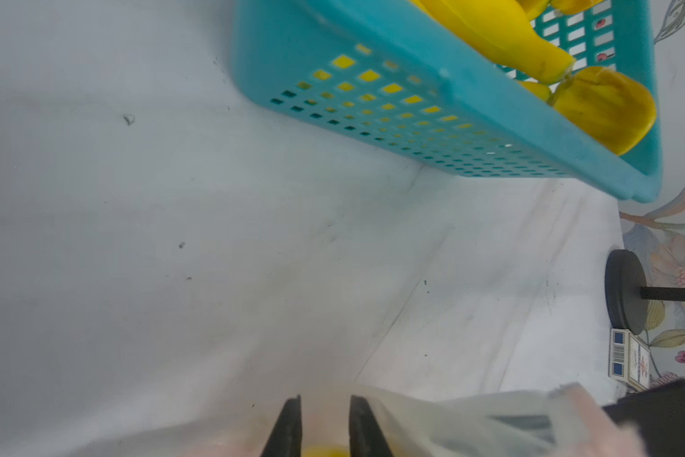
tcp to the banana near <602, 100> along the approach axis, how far Approx. 95 mm.
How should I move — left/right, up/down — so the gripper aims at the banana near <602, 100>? Right: 130 mm and up: 79 mm.
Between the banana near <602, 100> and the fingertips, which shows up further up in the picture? The banana near <602, 100>.
